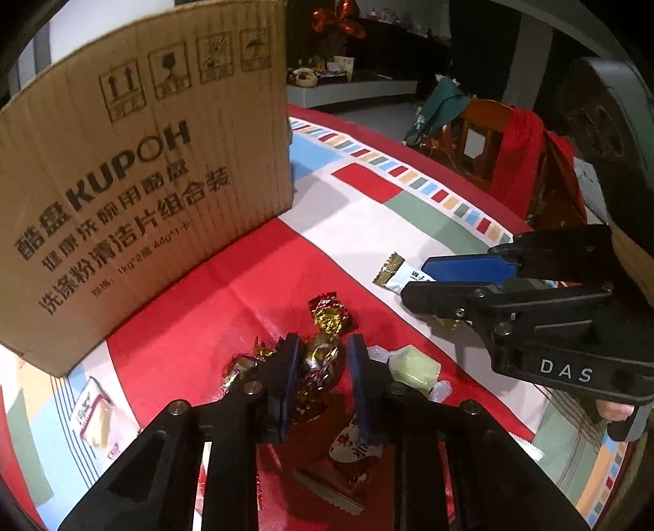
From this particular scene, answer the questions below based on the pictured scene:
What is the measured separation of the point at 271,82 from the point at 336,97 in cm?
240.1

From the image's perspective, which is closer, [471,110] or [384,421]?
[384,421]

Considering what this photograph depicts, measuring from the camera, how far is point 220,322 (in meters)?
0.134

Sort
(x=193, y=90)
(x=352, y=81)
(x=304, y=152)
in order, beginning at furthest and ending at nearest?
(x=352, y=81) > (x=304, y=152) > (x=193, y=90)

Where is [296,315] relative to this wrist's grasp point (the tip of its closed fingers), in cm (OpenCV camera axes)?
(-1.5, -1.4, 0.9)

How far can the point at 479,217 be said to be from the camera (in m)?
0.196

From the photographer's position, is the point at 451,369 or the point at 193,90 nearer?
the point at 193,90

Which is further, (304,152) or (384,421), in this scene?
(304,152)

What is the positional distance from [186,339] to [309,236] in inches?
4.17

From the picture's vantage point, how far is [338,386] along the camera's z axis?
11.6cm

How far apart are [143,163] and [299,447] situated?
0.490ft

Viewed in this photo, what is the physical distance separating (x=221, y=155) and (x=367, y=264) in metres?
0.110

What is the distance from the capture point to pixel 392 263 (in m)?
0.156

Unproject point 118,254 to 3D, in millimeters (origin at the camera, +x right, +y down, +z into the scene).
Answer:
(-108, -12, 99)

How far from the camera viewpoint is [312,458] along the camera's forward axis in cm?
9.2

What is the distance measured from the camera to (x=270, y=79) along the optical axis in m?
0.099

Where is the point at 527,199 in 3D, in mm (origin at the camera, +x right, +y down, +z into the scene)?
(419, -162, 370)

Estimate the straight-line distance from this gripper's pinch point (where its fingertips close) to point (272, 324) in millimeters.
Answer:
30

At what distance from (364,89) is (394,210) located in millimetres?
2664

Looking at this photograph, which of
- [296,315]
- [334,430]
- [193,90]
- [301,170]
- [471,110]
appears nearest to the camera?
[193,90]

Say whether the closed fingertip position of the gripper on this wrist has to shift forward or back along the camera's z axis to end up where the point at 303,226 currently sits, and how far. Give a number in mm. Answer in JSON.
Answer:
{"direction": "forward", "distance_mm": 48}

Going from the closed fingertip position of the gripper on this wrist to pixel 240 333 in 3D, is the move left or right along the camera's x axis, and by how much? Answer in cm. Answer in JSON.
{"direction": "left", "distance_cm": 4.6}

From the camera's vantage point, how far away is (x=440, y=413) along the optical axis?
0.067 meters

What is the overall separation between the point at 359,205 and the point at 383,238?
0.039 meters

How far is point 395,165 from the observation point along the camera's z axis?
0.772 feet

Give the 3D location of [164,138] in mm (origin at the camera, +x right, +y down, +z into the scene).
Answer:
(-71, -62, 82)

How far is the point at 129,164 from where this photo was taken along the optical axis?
0.077 metres
